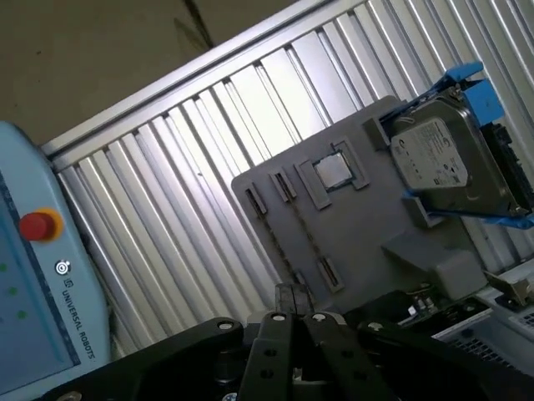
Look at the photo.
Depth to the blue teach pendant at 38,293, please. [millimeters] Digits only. 355
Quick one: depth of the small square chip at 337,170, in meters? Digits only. 0.355
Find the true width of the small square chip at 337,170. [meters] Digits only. 0.032
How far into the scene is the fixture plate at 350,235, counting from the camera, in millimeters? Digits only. 367
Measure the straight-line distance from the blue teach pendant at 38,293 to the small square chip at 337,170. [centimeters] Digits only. 35.1
